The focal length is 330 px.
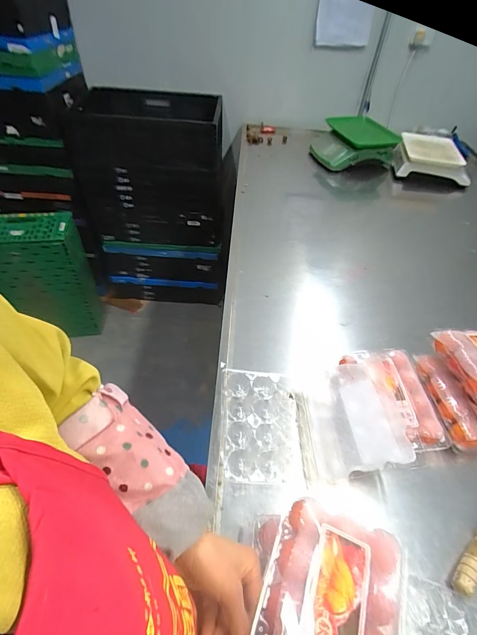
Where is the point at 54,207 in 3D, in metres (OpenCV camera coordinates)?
(-0.812, -0.483, 1.485)

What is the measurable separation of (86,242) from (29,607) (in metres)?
1.715

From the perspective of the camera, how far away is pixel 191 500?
0.343 metres

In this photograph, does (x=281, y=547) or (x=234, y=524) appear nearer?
(x=281, y=547)

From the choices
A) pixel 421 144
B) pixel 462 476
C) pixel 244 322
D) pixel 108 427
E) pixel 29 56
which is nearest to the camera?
pixel 108 427

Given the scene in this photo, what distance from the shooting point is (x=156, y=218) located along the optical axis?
1.553m

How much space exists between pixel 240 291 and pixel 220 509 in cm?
49.0

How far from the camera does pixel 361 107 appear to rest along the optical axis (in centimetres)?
168.0

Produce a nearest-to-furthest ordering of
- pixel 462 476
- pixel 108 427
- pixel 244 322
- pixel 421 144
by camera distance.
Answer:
pixel 108 427 → pixel 462 476 → pixel 244 322 → pixel 421 144

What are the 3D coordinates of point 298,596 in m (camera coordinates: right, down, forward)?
(0.061, 0.285, 0.332)

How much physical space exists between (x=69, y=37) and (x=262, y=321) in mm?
1285

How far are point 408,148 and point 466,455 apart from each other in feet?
4.086

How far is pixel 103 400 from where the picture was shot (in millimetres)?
354

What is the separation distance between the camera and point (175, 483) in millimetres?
345

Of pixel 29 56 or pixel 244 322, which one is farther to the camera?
pixel 29 56

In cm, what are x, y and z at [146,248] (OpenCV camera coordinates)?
(-45.9, -34.2, 166.9)

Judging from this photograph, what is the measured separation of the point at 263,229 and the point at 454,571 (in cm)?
92.4

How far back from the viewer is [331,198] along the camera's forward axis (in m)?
1.355

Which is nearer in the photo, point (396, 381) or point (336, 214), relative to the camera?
point (396, 381)

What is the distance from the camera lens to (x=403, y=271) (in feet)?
3.010

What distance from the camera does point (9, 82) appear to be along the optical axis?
44.06 inches

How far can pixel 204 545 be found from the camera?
0.342m

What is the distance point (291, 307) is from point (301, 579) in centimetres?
55.4
